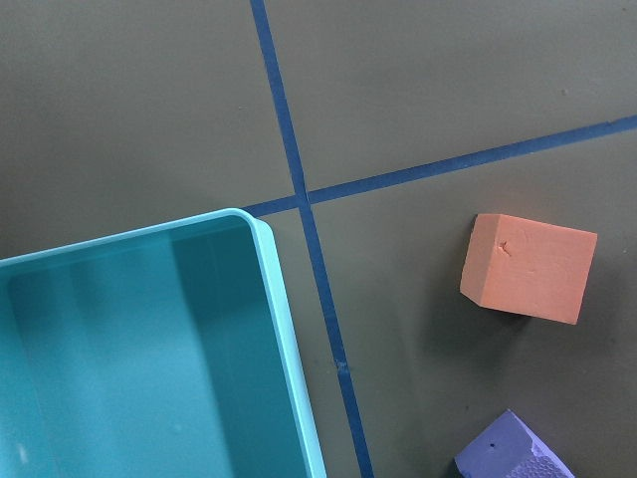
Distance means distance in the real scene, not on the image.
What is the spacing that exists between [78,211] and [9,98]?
104mm

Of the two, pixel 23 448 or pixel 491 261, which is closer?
pixel 491 261

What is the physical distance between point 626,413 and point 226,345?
319 millimetres

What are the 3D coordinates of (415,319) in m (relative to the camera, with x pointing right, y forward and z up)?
(0.076, 0.362, -0.061)

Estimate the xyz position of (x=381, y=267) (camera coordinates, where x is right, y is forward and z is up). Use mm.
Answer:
(49, 361, -20)

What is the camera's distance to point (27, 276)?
373mm

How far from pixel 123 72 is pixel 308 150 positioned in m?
0.155

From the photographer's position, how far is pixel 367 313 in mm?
364

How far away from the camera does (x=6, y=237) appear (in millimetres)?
373

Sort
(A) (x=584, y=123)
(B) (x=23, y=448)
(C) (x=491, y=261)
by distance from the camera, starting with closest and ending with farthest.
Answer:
(C) (x=491, y=261), (A) (x=584, y=123), (B) (x=23, y=448)

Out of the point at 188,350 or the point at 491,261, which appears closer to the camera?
the point at 491,261

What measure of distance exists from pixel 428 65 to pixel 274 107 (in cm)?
12.0

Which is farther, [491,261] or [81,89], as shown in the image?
[81,89]

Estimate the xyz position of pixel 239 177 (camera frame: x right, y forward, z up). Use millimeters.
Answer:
(-62, 360, 50)

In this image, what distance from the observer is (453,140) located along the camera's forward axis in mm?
350

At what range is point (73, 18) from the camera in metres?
0.357

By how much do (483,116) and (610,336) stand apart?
0.642 ft

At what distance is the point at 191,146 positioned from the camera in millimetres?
360

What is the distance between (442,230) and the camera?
356mm

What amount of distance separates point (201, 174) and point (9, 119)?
0.160 metres

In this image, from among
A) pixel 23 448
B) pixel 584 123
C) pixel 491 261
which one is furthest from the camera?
pixel 23 448

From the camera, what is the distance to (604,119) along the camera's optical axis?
34.4 centimetres

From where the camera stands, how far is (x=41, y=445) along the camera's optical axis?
1.245 ft
